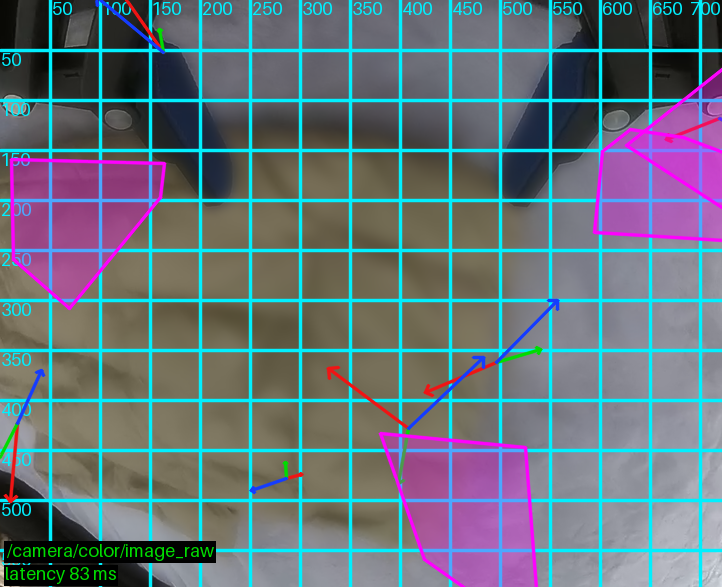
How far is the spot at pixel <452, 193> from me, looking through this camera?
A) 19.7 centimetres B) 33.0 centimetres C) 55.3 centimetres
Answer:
A
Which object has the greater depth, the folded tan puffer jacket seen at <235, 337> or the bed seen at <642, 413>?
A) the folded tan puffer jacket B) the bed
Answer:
B
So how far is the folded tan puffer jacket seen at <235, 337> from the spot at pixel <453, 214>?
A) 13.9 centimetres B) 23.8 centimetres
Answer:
A
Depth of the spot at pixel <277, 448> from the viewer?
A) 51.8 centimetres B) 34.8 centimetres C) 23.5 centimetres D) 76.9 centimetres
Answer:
C
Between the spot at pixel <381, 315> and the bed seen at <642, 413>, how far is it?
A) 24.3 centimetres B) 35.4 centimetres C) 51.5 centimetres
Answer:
A
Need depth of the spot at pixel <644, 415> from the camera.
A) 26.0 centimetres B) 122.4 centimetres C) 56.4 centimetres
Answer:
A
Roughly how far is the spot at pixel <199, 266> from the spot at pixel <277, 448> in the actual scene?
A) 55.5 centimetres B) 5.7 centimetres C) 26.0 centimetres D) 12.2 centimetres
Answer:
D
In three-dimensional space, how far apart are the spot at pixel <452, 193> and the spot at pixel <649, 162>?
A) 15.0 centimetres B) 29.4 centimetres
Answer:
A
